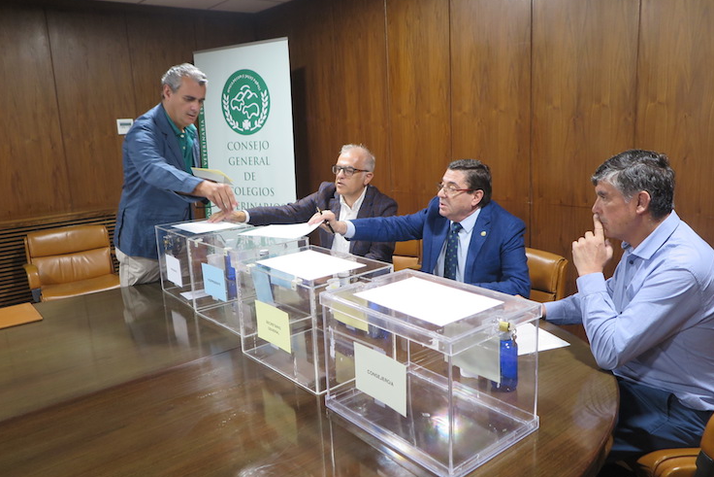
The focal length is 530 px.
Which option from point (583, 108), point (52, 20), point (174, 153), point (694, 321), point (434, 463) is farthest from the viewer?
point (52, 20)

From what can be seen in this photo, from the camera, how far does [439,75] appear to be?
3682 mm

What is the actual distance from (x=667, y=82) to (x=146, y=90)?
4.09 meters

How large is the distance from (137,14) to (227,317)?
12.9 ft

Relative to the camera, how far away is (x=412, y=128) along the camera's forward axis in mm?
3936

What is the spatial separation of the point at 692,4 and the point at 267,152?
3.21 meters

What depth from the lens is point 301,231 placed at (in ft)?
6.55

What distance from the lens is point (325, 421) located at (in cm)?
113

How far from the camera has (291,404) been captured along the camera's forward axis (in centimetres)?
120

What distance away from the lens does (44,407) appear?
1.23 meters

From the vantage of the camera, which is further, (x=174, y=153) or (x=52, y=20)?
(x=52, y=20)

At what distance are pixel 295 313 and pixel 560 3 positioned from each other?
8.53 ft

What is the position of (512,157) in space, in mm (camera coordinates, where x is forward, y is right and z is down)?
(3352, 978, -507)

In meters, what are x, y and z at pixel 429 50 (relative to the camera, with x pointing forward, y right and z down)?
(3.71, 0.51, -1.32)

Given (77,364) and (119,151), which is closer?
(77,364)

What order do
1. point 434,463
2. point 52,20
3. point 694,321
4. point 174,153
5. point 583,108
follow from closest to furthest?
point 434,463 < point 694,321 < point 174,153 < point 583,108 < point 52,20

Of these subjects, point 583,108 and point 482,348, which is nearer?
point 482,348

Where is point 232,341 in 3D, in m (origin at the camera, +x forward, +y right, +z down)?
(1.58, -0.37, 0.31)

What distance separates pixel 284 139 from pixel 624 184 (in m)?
3.37

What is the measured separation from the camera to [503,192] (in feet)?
11.3

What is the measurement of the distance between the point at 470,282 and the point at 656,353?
845mm

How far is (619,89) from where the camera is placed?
2.81 m

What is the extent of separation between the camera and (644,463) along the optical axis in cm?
135
